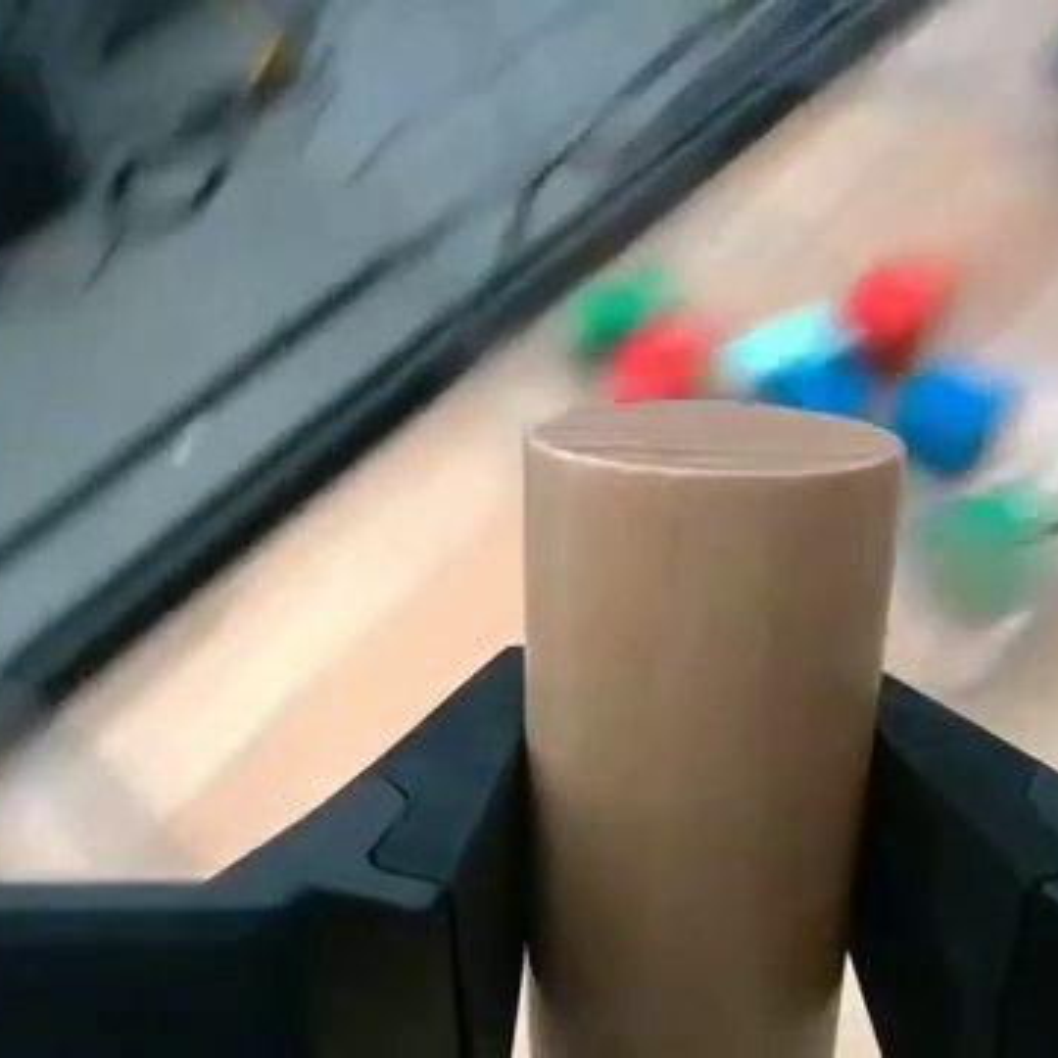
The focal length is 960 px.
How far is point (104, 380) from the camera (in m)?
1.801
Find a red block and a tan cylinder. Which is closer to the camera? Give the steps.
Red block: pixel (662, 354), depth ≈ 35.1 cm
Tan cylinder: pixel (715, 509), depth ≈ 6.9 cm
Comparison: 6.9 < 35.1
Closer: tan cylinder
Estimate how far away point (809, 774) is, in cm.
7.7
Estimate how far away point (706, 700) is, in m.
0.073
